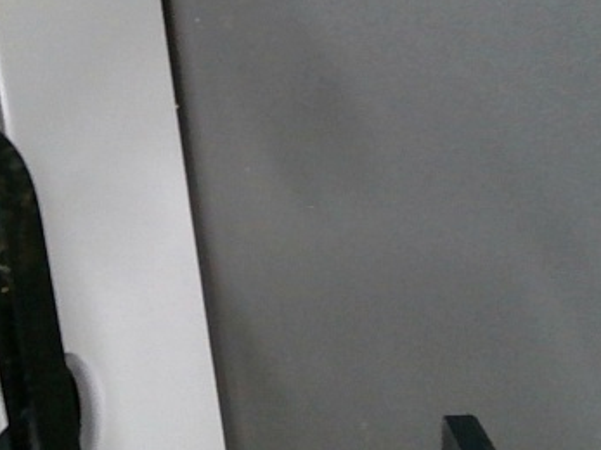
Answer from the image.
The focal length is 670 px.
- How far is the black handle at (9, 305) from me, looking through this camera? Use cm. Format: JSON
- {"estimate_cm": 11.7}
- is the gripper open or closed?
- can't tell, too little of it shows
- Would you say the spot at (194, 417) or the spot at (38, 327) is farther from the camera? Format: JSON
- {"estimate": "spot at (194, 417)"}
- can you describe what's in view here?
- most of the view is a plain, dull grey surface with a few tiny specks on it. a paler, whitish panel runs down the left side, with a long dark rounded piece at the far left edge. a small black tip pokes in at the bottom, towards the right.
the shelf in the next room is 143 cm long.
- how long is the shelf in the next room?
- 143 cm
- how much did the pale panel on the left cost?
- i can't tell its price from a photo.
